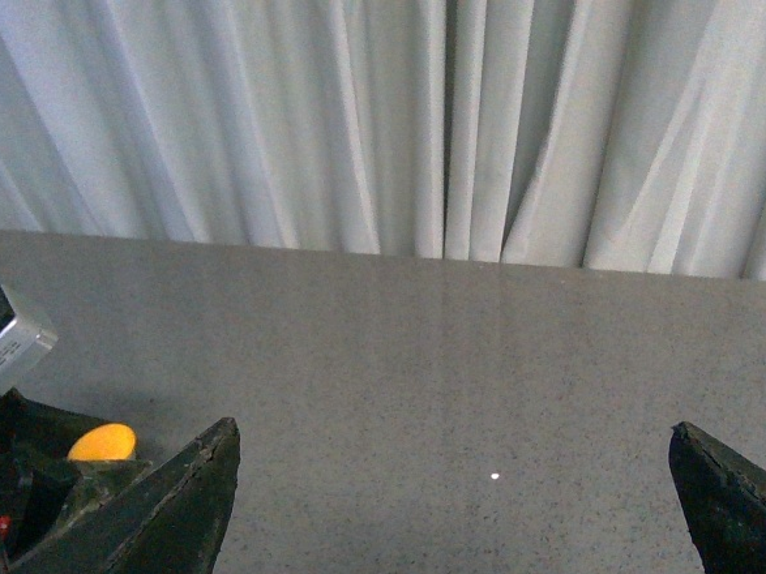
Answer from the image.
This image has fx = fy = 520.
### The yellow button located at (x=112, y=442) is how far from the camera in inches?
12.5 inches

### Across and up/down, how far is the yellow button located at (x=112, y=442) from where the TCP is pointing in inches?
7.6 inches to the left, 6.1 inches down

